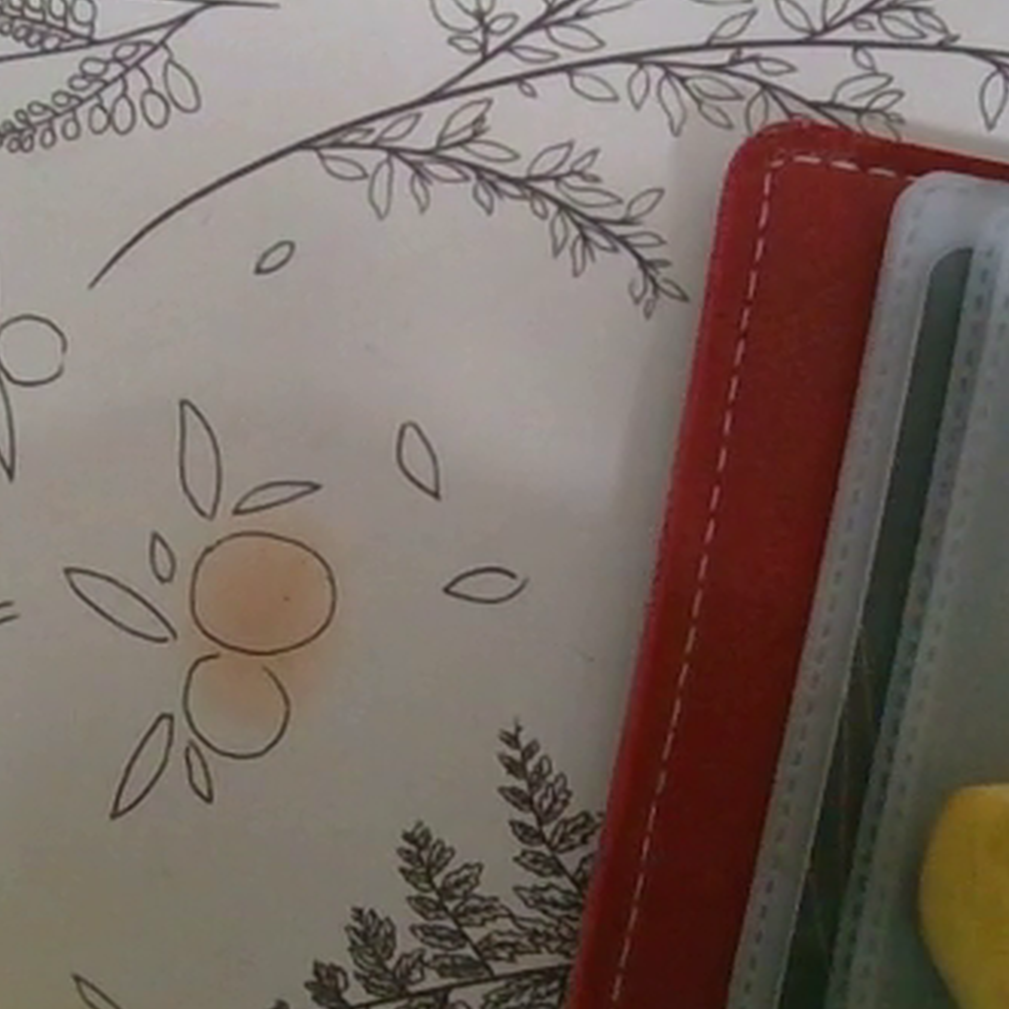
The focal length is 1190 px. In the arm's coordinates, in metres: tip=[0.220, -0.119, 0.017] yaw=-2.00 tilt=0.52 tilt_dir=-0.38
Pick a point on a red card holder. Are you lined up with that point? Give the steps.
Red card holder: pixel (815, 190)
Where the gripper would land: (446, 810)
Offset right in the image ≈ 0.031 m
Offset up in the image ≈ 0.052 m
Image right, in the arm's axes = (cos(yaw), sin(yaw)) = (cos(-2.00), sin(-2.00)) = (-0.416, -0.909)
Image up, in the arm's axes = (-sin(yaw), cos(yaw)) = (0.909, -0.416)
Move = offset right * image right + offset up * image up = 0.031 * (-0.416, -0.909) + 0.052 * (0.909, -0.416) = (0.034, -0.050) m
Goal = tip + move = (0.220, -0.119) + (0.034, -0.050) = (0.254, -0.169) m
Distance to move = sqrt(0.034^2 + (-0.050)^2) = 0.060 m
Lined up (within 0.02 m)? 0.060 >= 0.02, so no
